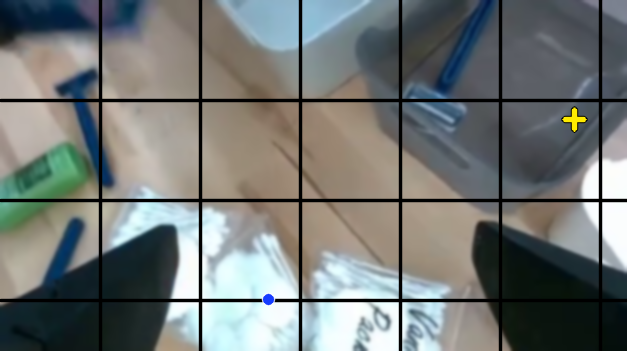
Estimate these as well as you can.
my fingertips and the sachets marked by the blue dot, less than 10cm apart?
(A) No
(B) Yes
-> A
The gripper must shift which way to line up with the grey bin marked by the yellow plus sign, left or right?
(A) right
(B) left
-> A
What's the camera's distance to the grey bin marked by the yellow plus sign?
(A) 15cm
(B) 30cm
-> B
